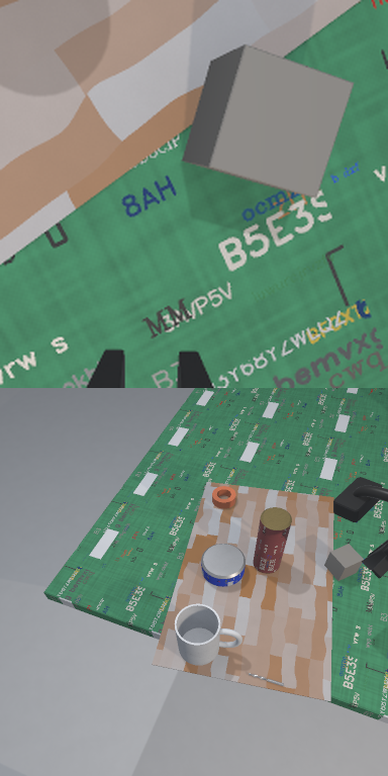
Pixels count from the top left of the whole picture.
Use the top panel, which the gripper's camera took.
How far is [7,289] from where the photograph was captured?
218mm

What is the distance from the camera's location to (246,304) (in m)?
0.246

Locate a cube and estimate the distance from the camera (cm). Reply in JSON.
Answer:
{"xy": [267, 120], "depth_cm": 19.0}

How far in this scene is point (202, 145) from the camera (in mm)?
202

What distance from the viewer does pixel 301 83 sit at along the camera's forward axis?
7.56 inches

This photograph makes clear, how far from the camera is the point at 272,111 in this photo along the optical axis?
0.190 metres

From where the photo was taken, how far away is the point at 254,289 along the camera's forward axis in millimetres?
246

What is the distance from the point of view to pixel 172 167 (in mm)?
230

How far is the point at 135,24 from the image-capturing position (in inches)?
8.57
